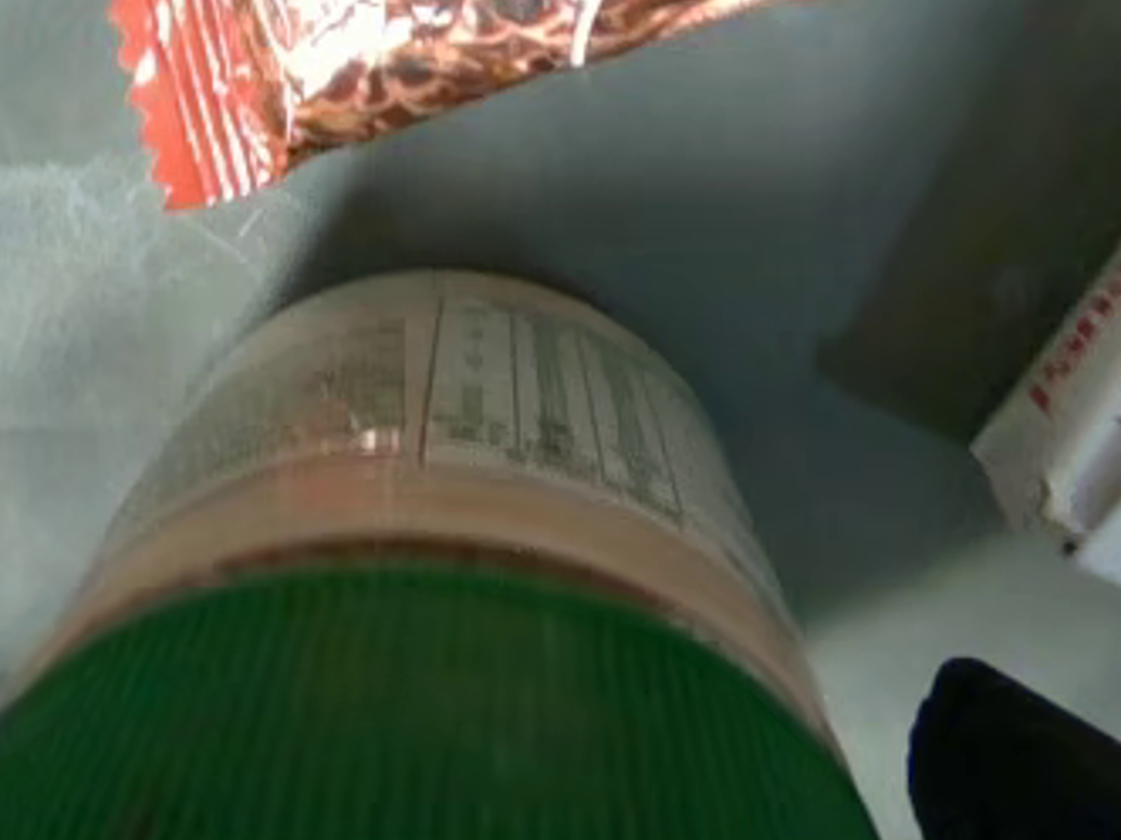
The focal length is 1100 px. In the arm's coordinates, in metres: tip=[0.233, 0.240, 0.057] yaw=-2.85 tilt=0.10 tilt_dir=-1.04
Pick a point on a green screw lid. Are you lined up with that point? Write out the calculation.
Green screw lid: pixel (356, 750)
Where the gripper would land: (437, 487)
Offset right in the image ≈ -0.002 m
Offset up in the image ≈ 0.027 m (as if seen from straight overhead; perspective puts the point's pixel below the landing spot)
Image right, in the arm's axes = (cos(yaw), sin(yaw)) = (cos(-2.85), sin(-2.85)) = (-0.958, -0.287)
Image up, in the arm's axes = (-sin(yaw), cos(yaw)) = (0.287, -0.958)
Move = offset right × image right + offset up × image up = -0.002 × (-0.958, -0.287) + 0.027 × (0.287, -0.958) = (0.010, -0.025) m
Goal = tip + move = (0.233, 0.240) + (0.010, -0.025) = (0.243, 0.215) m
Length of the move = √(0.010² + (-0.025)²) = 0.027 m
Lined up (within 0.02 m)? 0.027 ≥ 0.02, so no
